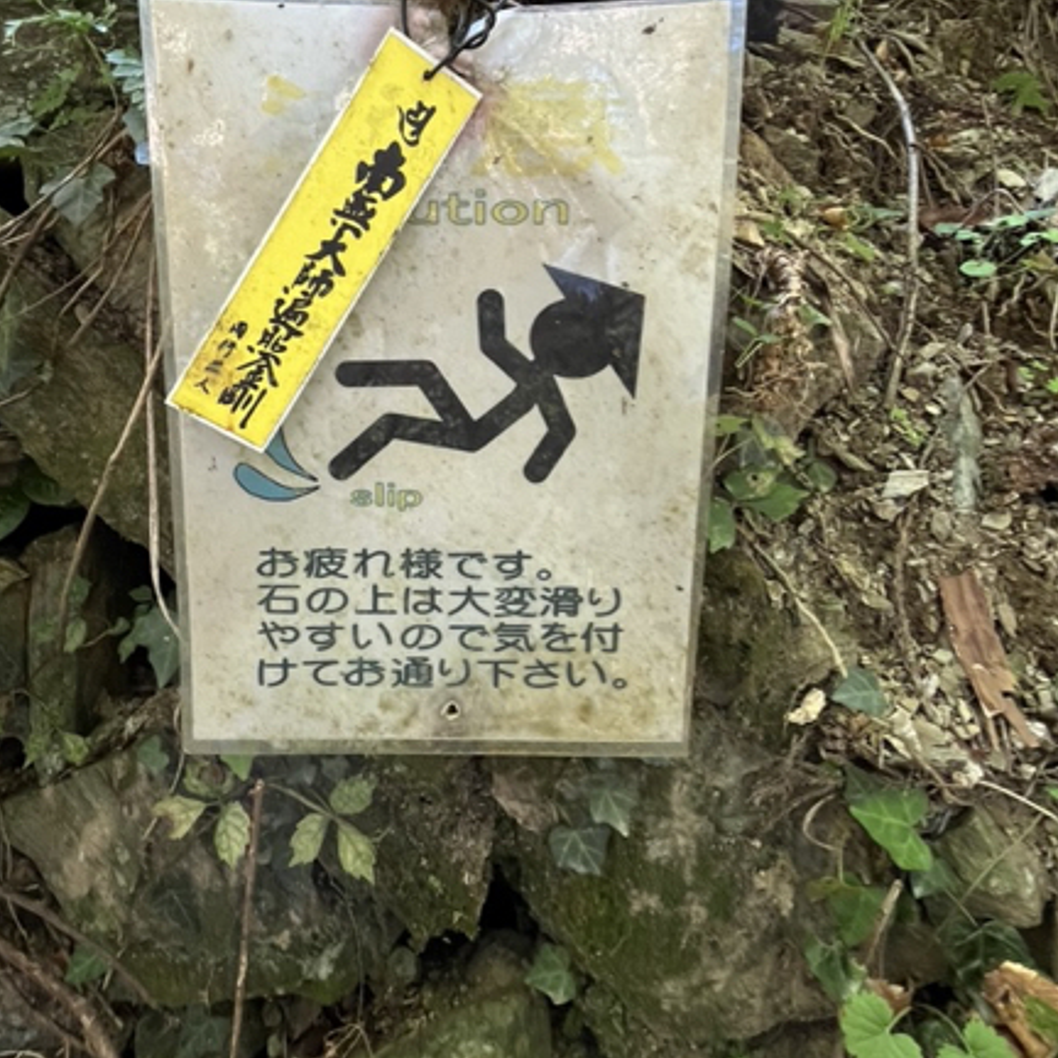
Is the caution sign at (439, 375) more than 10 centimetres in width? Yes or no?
yes
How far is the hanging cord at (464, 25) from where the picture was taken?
35.3 centimetres
